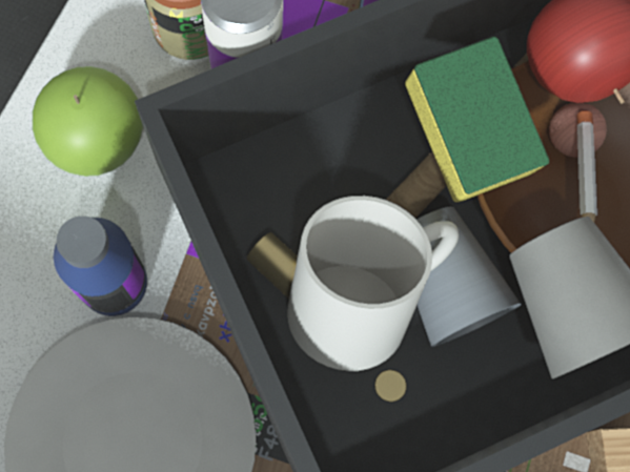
How far from the camera would you say the ball at (x=568, y=128) is (centimetres)? No need to be exact. Number only.
Answer: 71
Compute the norm of the vector from the ball at (x=568, y=128) to the plate at (x=129, y=434). [centimetres] No need to be exact. Number only.
Answer: 38
Checking: how far is the plate at (x=129, y=434) from my camera right now (centimetres)? No need to be exact. Number only.
Answer: 69
I want to know how far the point at (x=323, y=214) is from the camera. [centimetres] No need to be exact. Number only.
Answer: 61
How far is it from the point at (x=310, y=197) over to the pencil at (x=586, y=164) (centimetres)? No need to be exact. Number only.
Answer: 20
Along the viewing direction, how far away is the pencil at (x=586, y=164) (centimetres)? No need to be exact. Number only.
Answer: 69
